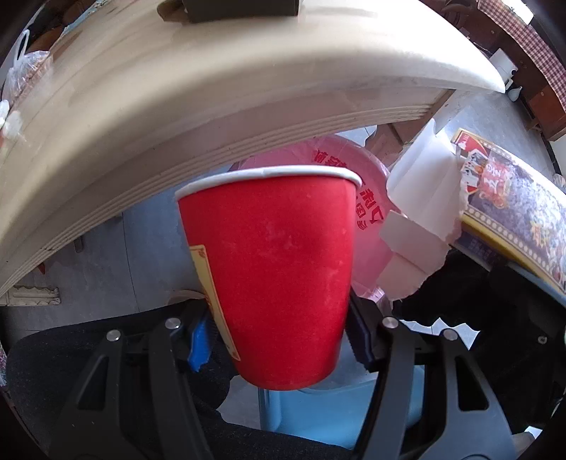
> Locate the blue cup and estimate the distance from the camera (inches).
Blue cup not visible.
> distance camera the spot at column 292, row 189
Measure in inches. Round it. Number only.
3
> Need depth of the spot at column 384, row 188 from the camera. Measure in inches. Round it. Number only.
11
